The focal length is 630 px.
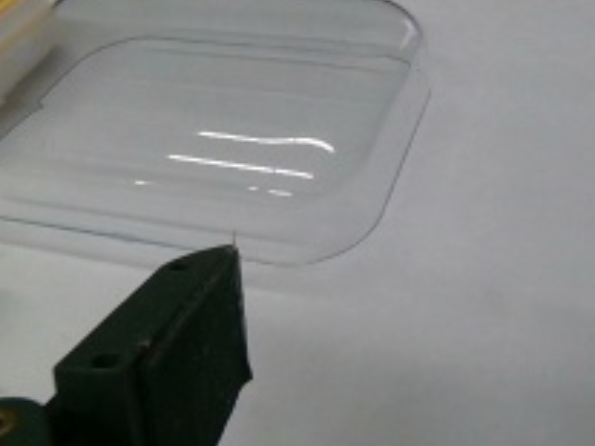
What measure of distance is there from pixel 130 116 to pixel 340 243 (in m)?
0.094

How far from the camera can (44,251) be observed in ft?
0.594

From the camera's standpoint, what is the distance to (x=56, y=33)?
243 millimetres

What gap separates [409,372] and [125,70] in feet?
0.523

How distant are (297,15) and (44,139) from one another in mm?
99

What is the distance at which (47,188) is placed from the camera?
19.9 centimetres

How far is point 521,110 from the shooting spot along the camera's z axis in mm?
184

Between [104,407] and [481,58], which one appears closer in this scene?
[104,407]

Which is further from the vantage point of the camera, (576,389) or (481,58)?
(481,58)

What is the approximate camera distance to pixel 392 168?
6.98 inches

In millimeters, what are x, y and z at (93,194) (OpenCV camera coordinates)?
(-57, -8, 193)

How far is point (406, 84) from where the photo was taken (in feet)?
0.666

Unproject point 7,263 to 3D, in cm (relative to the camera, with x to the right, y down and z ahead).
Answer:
(-7.5, 1.1, 18.1)

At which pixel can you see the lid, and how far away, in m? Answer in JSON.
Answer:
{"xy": [196, 133], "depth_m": 0.205}

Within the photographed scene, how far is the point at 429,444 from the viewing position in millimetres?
120

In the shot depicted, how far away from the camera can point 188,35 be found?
0.813 ft

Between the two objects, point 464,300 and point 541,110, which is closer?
point 464,300

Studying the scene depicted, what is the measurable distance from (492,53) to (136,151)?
120 mm
